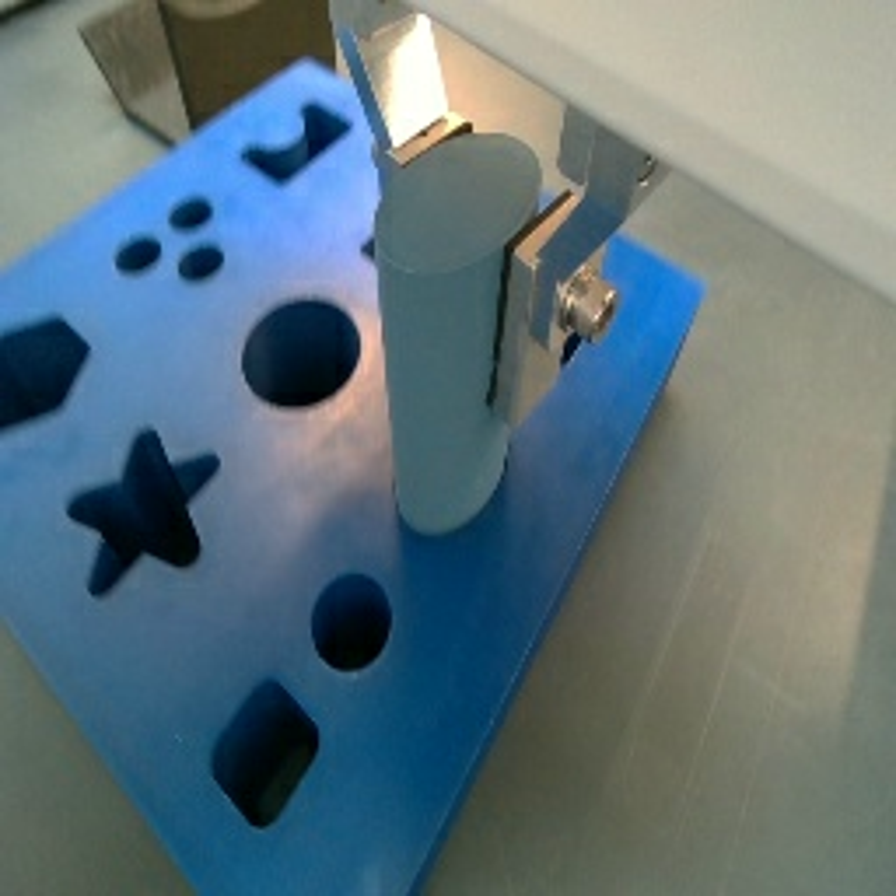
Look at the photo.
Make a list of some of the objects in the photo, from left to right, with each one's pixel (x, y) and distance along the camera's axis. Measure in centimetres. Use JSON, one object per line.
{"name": "metal bracket", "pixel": [169, 64], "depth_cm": 36.4}
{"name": "blue shape sorting board", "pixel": [211, 565], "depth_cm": 16.3}

